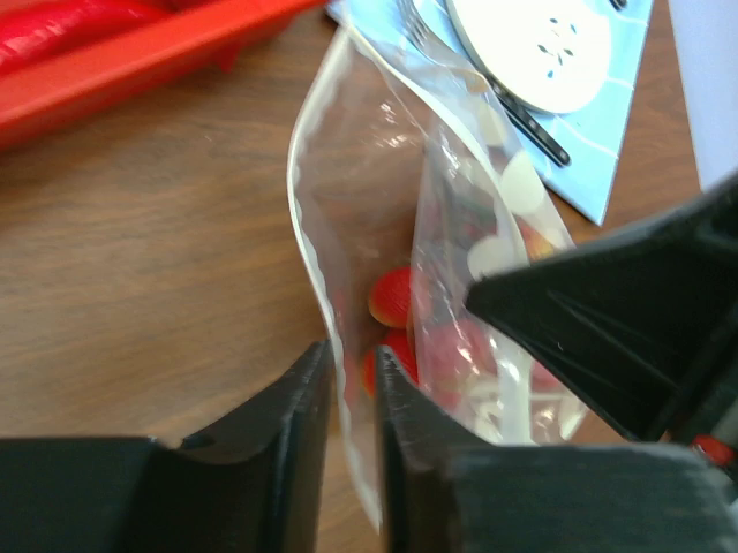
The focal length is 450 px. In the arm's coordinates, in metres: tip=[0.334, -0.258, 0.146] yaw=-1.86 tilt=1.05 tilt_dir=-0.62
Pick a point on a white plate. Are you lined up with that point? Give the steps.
White plate: pixel (544, 48)
Going straight down, the gripper lands at: (248, 344)
Error right in the picture ~ 0.246 m
Error up in the picture ~ 0.258 m
Picture right, in the arm's axes = (cos(yaw), sin(yaw)) = (cos(-1.86), sin(-1.86)) = (-0.285, -0.958)
Picture up, in the arm's axes = (-sin(yaw), cos(yaw)) = (0.958, -0.285)
Move = error right * picture right + error up * picture up = 0.246 * (-0.285, -0.958) + 0.258 * (0.958, -0.285) = (0.177, -0.309) m
Goal = tip + move = (0.334, -0.258) + (0.177, -0.309) = (0.511, -0.567) m
Distance to move = sqrt(0.177**2 + (-0.309)**2) = 0.356 m
Lined up (within 0.02 m)? 0.356 >= 0.02, so no
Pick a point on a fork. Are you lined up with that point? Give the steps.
Fork: pixel (421, 37)
Going straight down, the gripper lands at: (248, 344)
Error right in the picture ~ 0.115 m
Error up in the picture ~ 0.225 m
Picture right, in the arm's axes = (cos(yaw), sin(yaw)) = (cos(-1.86), sin(-1.86)) = (-0.285, -0.958)
Picture up, in the arm's axes = (-sin(yaw), cos(yaw)) = (0.958, -0.285)
Move = error right * picture right + error up * picture up = 0.115 * (-0.285, -0.958) + 0.225 * (0.958, -0.285) = (0.183, -0.174) m
Goal = tip + move = (0.334, -0.258) + (0.183, -0.174) = (0.517, -0.432) m
Distance to move = sqrt(0.183**2 + (-0.174)**2) = 0.253 m
Lined up (within 0.02 m)? 0.253 >= 0.02, so no
